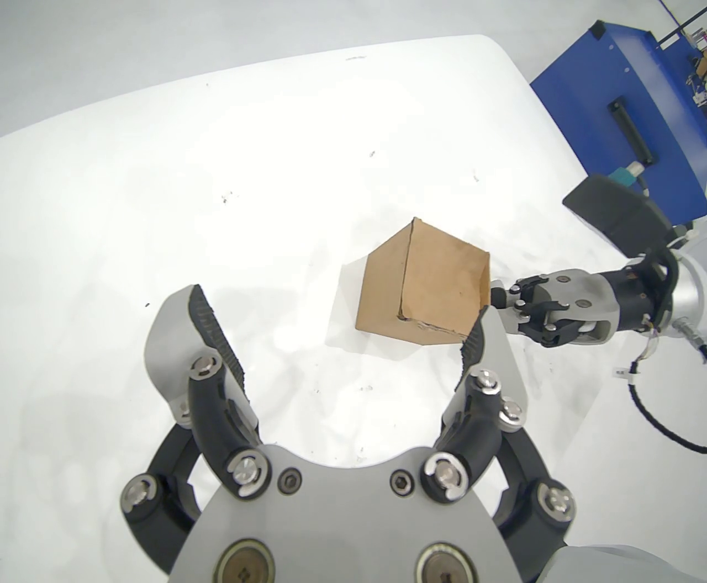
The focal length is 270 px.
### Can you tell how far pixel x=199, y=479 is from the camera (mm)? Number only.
190

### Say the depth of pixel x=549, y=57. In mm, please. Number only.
2058

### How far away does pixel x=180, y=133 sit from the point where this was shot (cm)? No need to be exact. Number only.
24

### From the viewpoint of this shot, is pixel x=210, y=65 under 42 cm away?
no

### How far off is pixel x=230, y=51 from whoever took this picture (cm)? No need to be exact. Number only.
105

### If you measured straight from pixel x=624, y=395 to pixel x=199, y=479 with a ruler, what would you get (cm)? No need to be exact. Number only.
60

